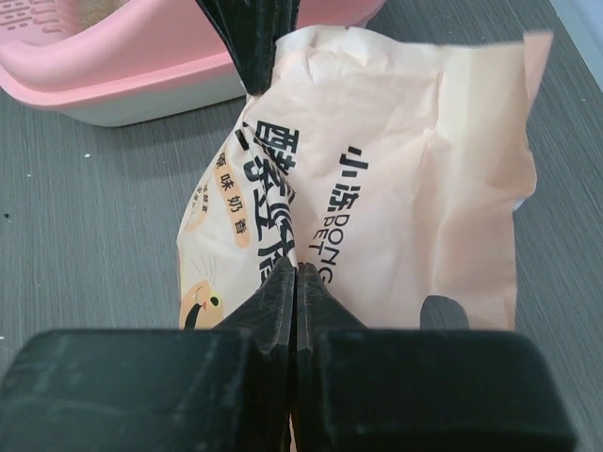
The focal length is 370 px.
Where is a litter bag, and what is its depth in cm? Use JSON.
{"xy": [380, 167], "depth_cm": 16.7}
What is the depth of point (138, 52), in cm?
28.2
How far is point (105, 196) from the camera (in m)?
0.36
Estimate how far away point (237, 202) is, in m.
0.18
